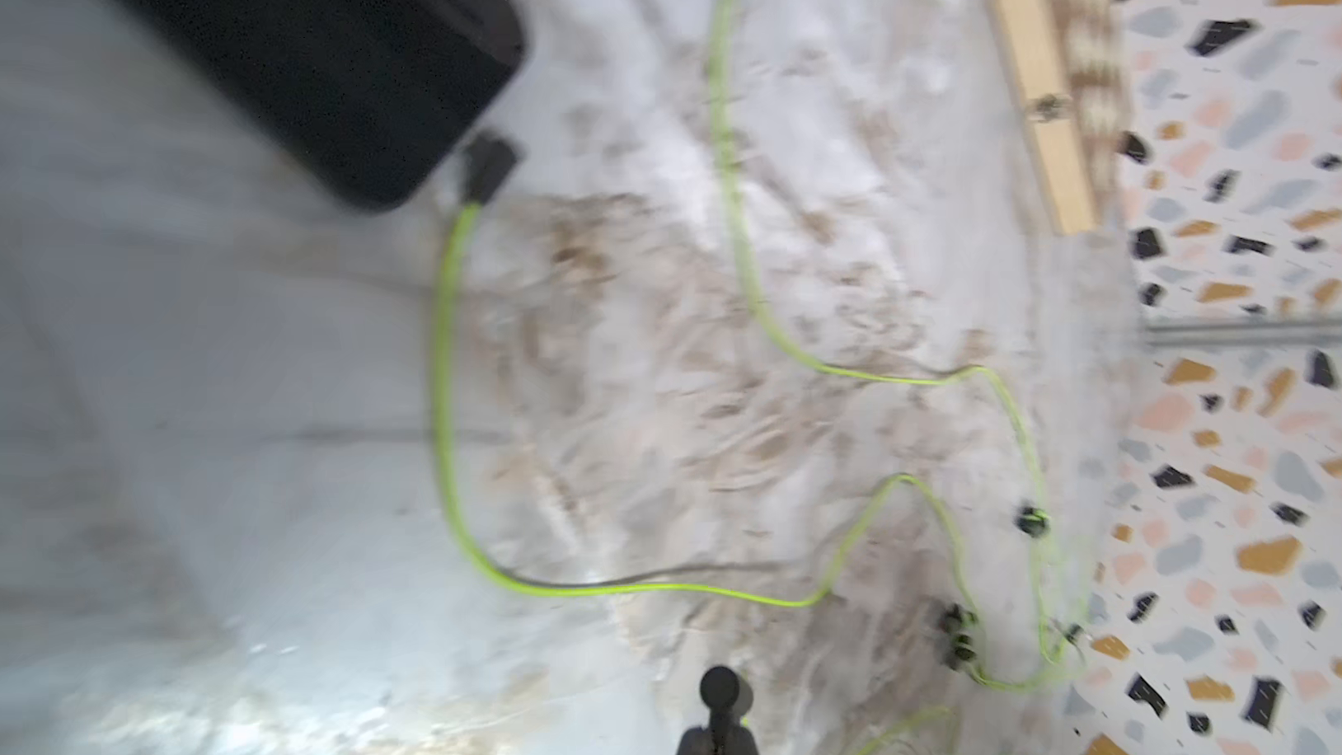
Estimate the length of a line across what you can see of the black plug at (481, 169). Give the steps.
True span ≈ 1.8 cm
Endpoints: (462, 197), (503, 138)
Apparent span = √((503 − 462)² + (197 − 138)²) = 72 px
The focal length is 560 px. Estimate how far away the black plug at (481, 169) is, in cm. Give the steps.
Distance from the camera = focal length × true span / apparent span = 560 × 1.8 / 72 = 14.0 cm
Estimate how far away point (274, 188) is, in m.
0.122
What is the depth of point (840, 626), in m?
0.302
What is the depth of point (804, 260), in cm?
24.7
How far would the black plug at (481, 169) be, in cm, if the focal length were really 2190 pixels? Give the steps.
Distance from the camera = focal length × true span / apparent span = 2190 × 1.8 / 72 = 54.8 cm
